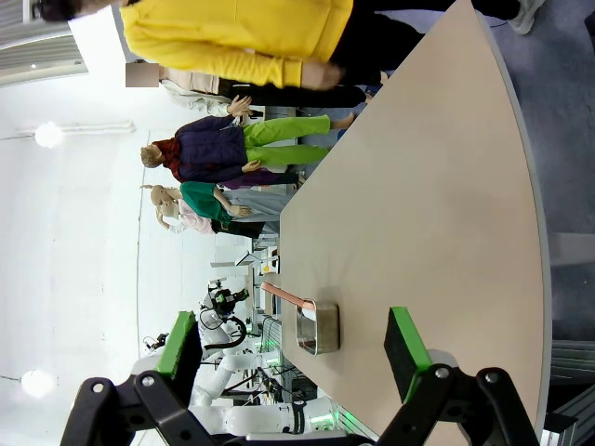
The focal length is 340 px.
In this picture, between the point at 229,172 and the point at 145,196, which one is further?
the point at 145,196

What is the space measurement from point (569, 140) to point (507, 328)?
1.005 meters

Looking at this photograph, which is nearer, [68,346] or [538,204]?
[538,204]

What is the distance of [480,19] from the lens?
0.967ft

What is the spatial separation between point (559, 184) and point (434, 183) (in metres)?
0.891

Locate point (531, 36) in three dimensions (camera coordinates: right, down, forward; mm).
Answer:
(920, -758, 942)

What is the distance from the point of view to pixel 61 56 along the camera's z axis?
3.175 m

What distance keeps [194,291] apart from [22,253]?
285.0cm

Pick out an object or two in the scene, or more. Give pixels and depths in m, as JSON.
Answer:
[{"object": "pan", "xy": [318, 327], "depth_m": 0.686}, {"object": "table", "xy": [418, 204], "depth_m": 0.442}]

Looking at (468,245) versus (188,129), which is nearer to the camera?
(468,245)

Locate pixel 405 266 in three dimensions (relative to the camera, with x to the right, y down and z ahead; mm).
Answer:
(156, 54, 471)

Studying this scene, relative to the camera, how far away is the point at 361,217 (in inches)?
24.68

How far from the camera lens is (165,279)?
15.438 ft

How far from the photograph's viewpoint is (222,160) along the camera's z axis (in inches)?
100.06

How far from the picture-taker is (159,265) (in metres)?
4.710

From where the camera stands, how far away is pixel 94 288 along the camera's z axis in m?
4.271

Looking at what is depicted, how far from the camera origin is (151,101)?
175.31 inches

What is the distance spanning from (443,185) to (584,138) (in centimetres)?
90.2
